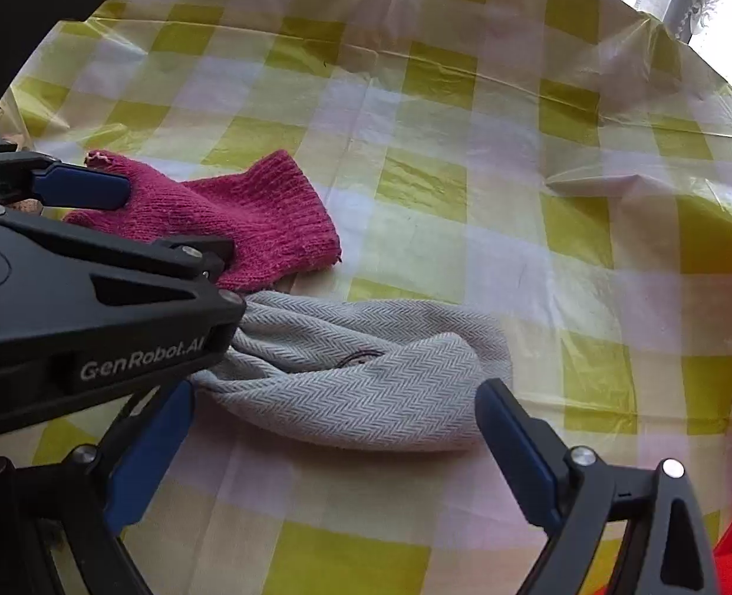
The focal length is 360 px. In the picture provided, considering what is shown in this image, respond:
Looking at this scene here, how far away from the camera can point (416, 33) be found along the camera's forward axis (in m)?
0.236

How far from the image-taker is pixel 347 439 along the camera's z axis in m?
0.117

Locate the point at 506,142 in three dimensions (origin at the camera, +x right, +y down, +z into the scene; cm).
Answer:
(10.7, -11.3, 23.8)

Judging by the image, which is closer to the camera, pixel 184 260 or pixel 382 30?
pixel 184 260

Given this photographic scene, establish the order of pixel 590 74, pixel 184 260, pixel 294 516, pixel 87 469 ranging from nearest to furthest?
pixel 87 469 < pixel 184 260 < pixel 294 516 < pixel 590 74

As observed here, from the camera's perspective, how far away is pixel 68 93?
0.636 feet

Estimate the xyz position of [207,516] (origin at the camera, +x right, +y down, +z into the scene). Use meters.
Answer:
(-0.056, 0.082, 0.106)

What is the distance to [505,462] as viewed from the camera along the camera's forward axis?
0.291 ft

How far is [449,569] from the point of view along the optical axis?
4.24 inches

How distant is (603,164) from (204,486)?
314 mm

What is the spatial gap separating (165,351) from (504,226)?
0.196 meters

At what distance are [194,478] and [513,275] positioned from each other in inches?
7.09

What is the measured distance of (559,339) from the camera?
0.169m

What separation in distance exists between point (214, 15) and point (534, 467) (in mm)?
366

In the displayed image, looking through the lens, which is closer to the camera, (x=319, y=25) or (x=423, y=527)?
(x=423, y=527)

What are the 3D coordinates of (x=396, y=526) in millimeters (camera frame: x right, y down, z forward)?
(13, 85, 115)

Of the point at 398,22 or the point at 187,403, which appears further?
the point at 398,22

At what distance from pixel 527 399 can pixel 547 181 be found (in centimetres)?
16.5

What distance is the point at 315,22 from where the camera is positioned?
0.233 meters

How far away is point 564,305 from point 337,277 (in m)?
0.126

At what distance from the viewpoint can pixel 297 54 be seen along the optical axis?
0.240 meters

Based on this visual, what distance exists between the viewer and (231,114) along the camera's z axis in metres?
0.225

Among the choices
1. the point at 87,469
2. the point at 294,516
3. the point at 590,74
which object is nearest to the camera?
the point at 87,469
